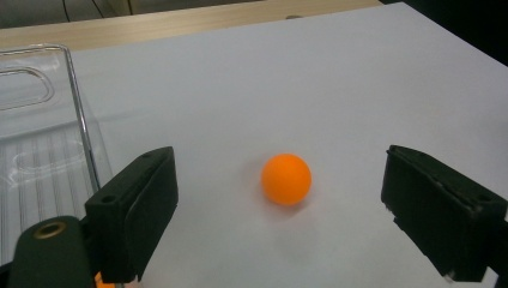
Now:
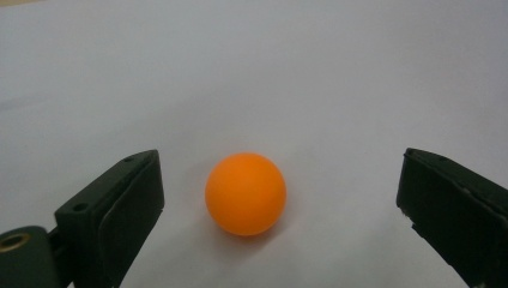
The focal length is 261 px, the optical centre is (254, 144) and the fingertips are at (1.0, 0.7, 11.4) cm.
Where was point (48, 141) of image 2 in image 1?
[148, 141]
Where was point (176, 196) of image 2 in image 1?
[236, 181]
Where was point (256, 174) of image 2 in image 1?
[293, 167]
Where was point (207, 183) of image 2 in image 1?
[262, 172]
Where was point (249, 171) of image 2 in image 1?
[289, 164]
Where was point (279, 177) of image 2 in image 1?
[307, 169]
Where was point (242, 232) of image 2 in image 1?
[283, 202]
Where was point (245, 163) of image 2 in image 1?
[286, 160]
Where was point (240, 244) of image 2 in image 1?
[280, 210]
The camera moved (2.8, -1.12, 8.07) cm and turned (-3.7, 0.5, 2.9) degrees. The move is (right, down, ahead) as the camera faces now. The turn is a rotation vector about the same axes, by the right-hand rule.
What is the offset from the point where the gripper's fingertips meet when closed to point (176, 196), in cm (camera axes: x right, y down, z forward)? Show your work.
In image 1: (236, 181)
Lens distortion: small
Without the rotation = (236, 181) rotated by (3.7, -0.5, -2.9) degrees = (235, 165)
Disparity in x = 235 - 176 = 59 px
Pixels from centre = 235 - 254 = -19 px
Depth = (focal length * move right - pixels from centre * move ahead) / disparity = (261 * 2.8 - (-19) * 8.07) / 59 = (730.8 - (-153.33)) / 59 = 884.13 / 59 = 15.0 cm
Right of the camera = (x - centre x) * depth / focal length = (176 - 254) * 15.0 / 261 = -4.5 cm
Down from the camera = (y - centre y) * depth / focal length = (196 - 144) * 15.0 / 261 = 3.0 cm
Offset = (right, down, depth) - fingertips = (-4.5, 3.0, 15.0) - (1.0, 0.7, 11.4) = (-5.5, 2.3, 3.6) cm
Would the fingertips close on that exact spot? no
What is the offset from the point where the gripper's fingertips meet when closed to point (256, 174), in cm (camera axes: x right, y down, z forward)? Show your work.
In image 1: (293, 167)
Lens distortion: small
Without the rotation = (293, 167) rotated by (3.7, -0.5, -2.9) degrees = (291, 148)
Disparity in x = 291 - 256 = 35 px
Pixels from centre = 291 - 254 = 37 px
Depth = (focal length * move right - pixels from centre * move ahead) / disparity = (261 * 2.8 - 37 * 8.07) / 35 = (730.8 - 298.59) / 35 = 432.21 / 35 = 12.3 cm
Right of the camera = (x - centre x) * depth / focal length = (256 - 254) * 12.3 / 261 = 0.1 cm
Down from the camera = (y - centre y) * depth / focal length = (174 - 144) * 12.3 / 261 = 1.4 cm
Offset = (right, down, depth) - fingertips = (0.1, 1.4, 12.3) - (1.0, 0.7, 11.4) = (-0.9, 0.7, 0.9) cm
Would the fingertips close on that exact spot? maybe
